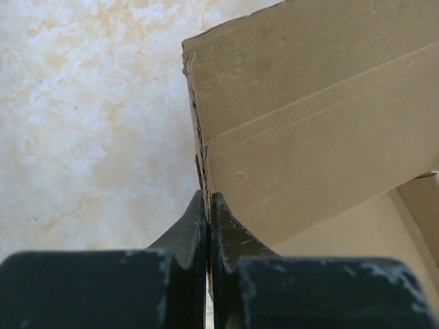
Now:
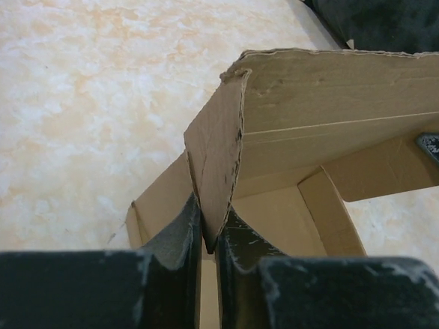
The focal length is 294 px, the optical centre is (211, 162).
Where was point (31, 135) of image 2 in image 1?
[88, 189]
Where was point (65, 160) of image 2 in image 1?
[126, 207]
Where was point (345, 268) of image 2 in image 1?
on the gripper
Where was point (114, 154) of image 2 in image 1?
[168, 187]
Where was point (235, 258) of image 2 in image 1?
on the gripper
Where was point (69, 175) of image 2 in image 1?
[134, 221]
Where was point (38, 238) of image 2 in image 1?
hidden
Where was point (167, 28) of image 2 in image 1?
[185, 4]
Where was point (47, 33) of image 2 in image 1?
[63, 64]
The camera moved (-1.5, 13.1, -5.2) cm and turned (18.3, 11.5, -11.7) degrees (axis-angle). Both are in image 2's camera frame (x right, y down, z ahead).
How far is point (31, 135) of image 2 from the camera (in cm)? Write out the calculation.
In image 1: (88, 189)
Lens distortion: small
With the camera's turn undone = (88, 189) rotated by (-18.3, -11.5, 11.7) degrees = (-16, 261)
Parallax in y = 261 - 135 = 126 px
Pixels from centre = 261 - 162 = 99 px
Depth = (focal length × move down - pixels from centre × move ahead) / parallax = (294 × 13.1 - 99 × (-5.2)) / 126 = (3851.4 - (-514.8)) / 126 = 4366.2 / 126 = 34.7 cm
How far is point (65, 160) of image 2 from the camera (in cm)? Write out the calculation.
In image 1: (126, 207)
Lens distortion: small
With the camera's turn undone = (126, 207) rotated by (-18.3, -11.5, 11.7) degrees = (24, 291)
Parallax in y = 291 - 160 = 131 px
Pixels from centre = 291 - 162 = 129 px
Depth = (focal length × move down - pixels from centre × move ahead) / parallax = (294 × 13.1 - 129 × (-5.2)) / 131 = (3851.4 - (-670.8)) / 131 = 4522.2 / 131 = 34.5 cm
